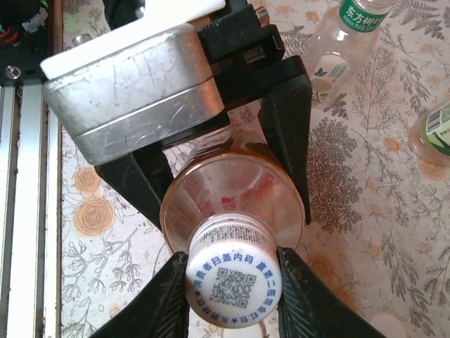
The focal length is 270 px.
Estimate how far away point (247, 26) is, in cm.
11.5
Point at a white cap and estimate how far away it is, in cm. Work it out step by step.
Location: (233, 282)
Opposite edges: (185, 270), (280, 270)
Size in the image = 280 − 185 = 95 px
True size ≈ 2.8 cm
Distance from the camera = focal length × true size ÷ size in the image = 270 × 2.8 ÷ 95 = 8.0 cm
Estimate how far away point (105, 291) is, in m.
0.260
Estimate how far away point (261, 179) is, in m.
0.119
